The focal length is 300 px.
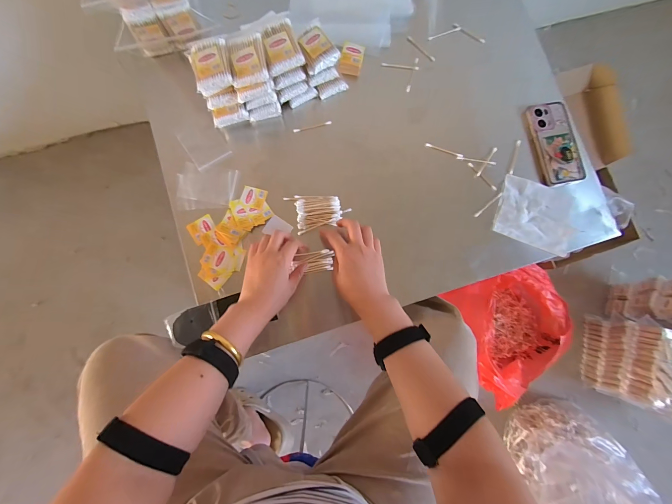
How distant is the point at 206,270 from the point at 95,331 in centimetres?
69.2

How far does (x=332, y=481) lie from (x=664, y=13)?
187.0 cm

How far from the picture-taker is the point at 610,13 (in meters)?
1.081

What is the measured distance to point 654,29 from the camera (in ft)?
3.723

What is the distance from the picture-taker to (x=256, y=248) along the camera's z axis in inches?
18.31

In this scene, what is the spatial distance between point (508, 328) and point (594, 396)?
33.5 centimetres

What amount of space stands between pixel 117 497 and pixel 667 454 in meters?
1.440

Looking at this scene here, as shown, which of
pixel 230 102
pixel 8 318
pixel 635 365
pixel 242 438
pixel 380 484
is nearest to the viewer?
pixel 380 484

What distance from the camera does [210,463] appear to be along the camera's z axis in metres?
0.441

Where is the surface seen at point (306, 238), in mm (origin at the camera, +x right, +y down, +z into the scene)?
(-54, -24, 545)

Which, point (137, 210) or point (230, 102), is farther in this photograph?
point (137, 210)

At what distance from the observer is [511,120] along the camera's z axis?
578 mm

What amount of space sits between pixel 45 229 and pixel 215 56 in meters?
0.892

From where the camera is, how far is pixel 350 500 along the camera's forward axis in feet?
1.215

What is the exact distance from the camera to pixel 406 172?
1.816ft

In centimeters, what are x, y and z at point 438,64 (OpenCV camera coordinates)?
(20.0, -36.4, 57.5)

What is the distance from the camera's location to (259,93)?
18.85 inches

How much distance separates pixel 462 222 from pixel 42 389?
4.110 ft

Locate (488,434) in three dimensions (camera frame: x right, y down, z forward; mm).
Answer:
(148, 177, 288)

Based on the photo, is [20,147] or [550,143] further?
[20,147]

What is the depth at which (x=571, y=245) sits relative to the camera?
54.1 centimetres

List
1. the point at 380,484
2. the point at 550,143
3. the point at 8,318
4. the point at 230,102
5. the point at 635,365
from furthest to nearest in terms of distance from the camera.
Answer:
the point at 8,318 → the point at 635,365 → the point at 550,143 → the point at 230,102 → the point at 380,484

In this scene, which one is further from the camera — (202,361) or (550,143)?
(550,143)
